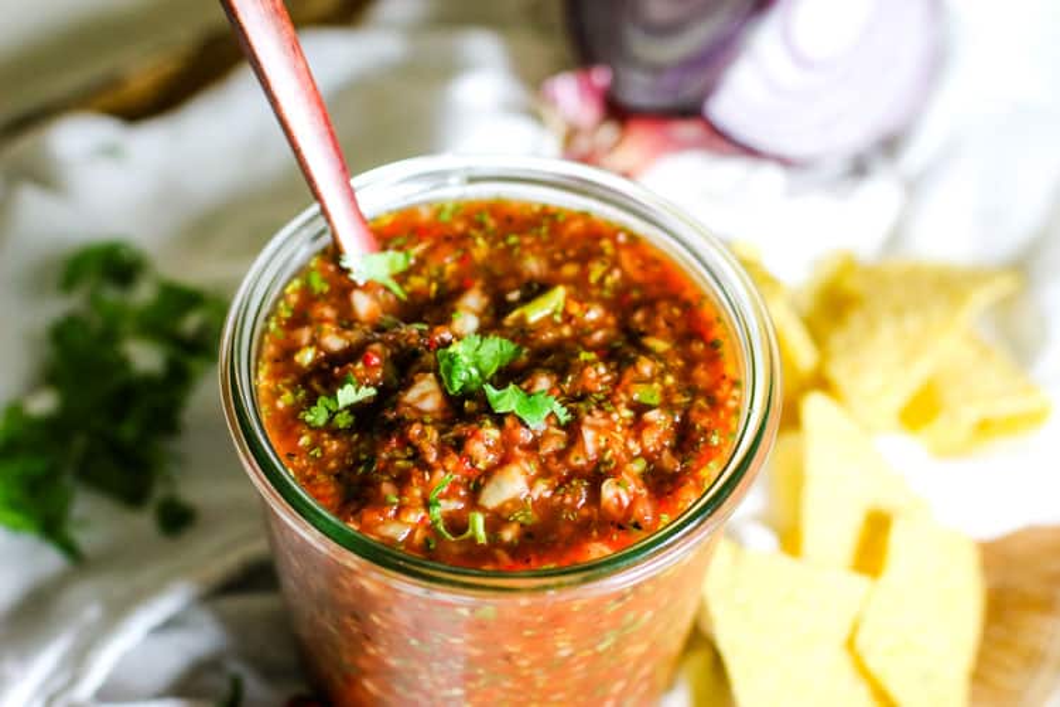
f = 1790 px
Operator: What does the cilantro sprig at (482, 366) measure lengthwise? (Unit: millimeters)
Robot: 25
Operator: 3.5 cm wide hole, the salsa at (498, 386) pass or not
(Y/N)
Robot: N
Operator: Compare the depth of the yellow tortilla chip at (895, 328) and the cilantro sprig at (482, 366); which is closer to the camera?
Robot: cilantro sprig
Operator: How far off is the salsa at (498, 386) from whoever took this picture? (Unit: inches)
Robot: 12.5
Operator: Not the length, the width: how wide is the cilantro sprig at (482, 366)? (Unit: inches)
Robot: 0.4
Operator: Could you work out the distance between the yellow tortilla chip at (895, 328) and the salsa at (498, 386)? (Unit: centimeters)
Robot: 13.9
